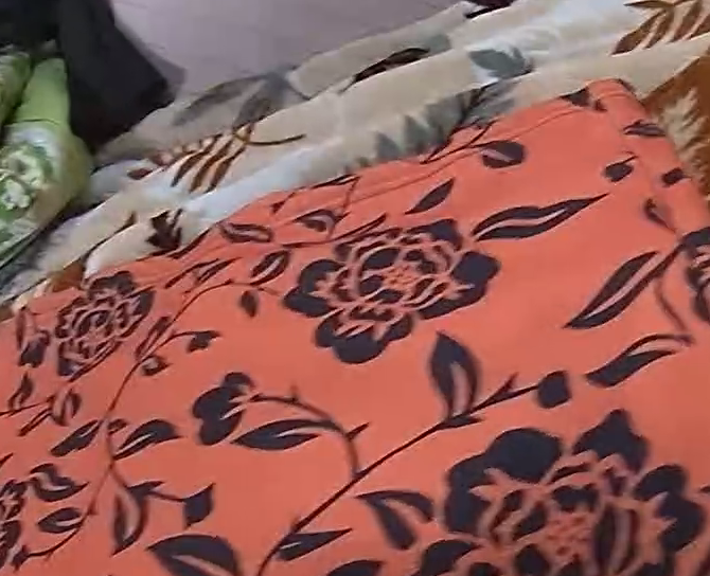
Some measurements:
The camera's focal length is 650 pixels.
### Please tell me the depth of the point at (123, 120) as seen from the camera.
0.521 m

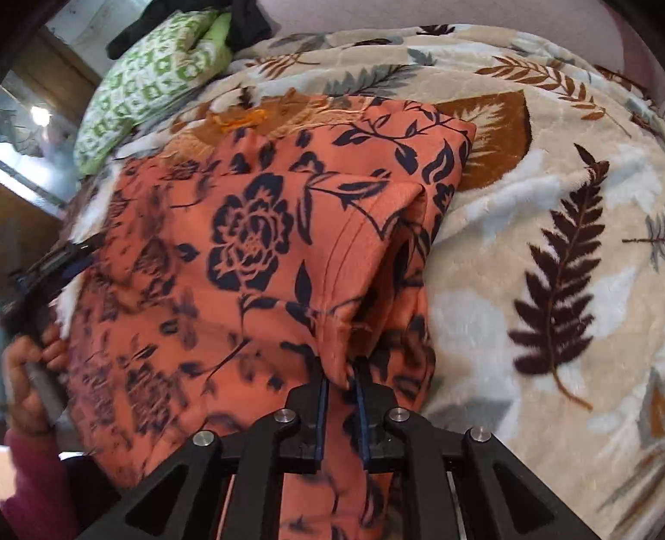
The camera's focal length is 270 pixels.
### Please tell me the depth of the point at (342, 227) as seen from the camera.
0.113 m

